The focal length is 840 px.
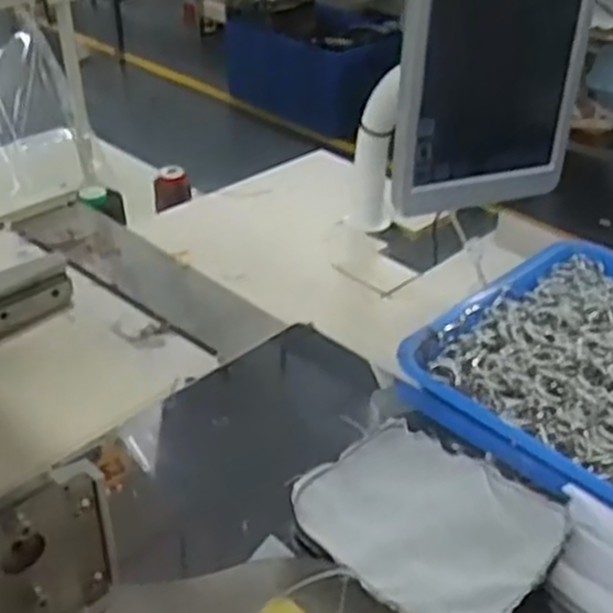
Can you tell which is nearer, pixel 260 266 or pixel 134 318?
pixel 134 318

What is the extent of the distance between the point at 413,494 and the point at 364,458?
3.7 cm

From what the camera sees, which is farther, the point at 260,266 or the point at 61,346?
the point at 260,266

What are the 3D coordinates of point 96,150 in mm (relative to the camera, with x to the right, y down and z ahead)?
(-261, -195, 1060)

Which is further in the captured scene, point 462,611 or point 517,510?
point 517,510

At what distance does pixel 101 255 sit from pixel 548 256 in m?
0.403

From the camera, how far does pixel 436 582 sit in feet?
1.481

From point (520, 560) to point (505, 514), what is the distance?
33 mm

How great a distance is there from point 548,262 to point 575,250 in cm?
3.5

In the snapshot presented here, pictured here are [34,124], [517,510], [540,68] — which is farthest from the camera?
[34,124]

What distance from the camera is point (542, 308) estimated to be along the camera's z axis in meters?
0.679

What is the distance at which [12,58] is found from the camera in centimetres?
93.4

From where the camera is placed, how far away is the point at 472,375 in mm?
623

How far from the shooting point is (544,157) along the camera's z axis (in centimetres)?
65.2

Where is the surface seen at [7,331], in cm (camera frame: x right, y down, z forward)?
(-20.7, 1.7, 59.5)

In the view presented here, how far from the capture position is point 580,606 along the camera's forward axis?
459mm

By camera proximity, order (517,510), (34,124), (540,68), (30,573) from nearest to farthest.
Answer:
(30,573)
(517,510)
(540,68)
(34,124)

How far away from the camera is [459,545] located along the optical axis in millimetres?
476

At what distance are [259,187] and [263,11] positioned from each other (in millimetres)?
2124

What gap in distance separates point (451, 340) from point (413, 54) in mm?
217

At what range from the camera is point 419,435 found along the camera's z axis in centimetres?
53.3

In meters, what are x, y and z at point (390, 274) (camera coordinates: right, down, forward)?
(0.079, -0.030, 0.792)

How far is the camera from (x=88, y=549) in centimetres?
39.9
